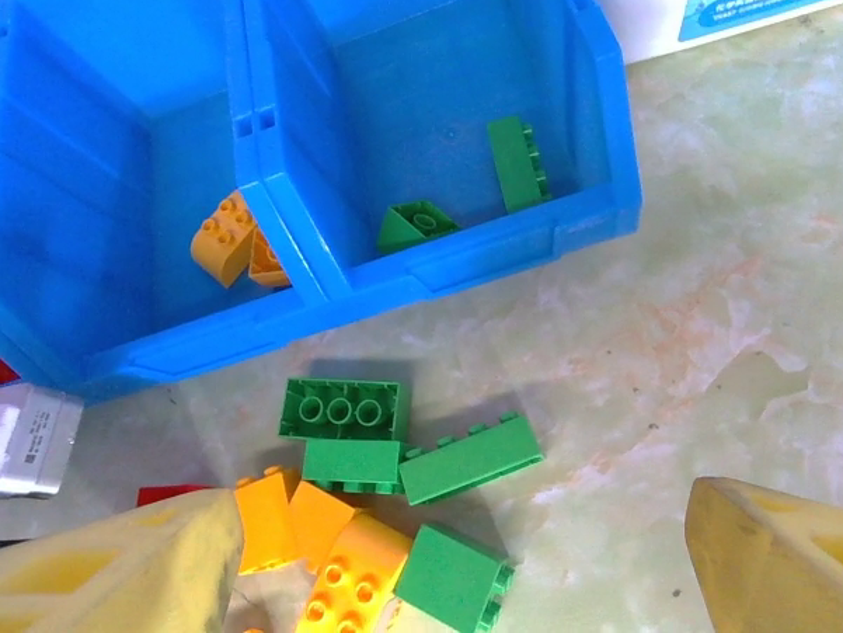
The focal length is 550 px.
**Question:** The orange brick located at x=222, y=240 is the target. Which way does the orange-yellow brick located at x=362, y=566 have to move in the image to reach it, right or left?
**Answer:** Left.

**Question:** Is the green brick located at x=453, y=577 down or up from the orange brick located at x=222, y=240, going by the image?
**Answer:** Down.

**Question:** The green brick located at x=453, y=577 is the target. Which way does the orange brick located at x=222, y=240 have to move in the image to reach it, right or left?
**Answer:** Right.

**Question:** If the robot picked up the orange brick located at x=222, y=240, which way would it have to carry it in the image to reach the orange-yellow brick located at x=362, y=566, down or up?
**Answer:** Down.

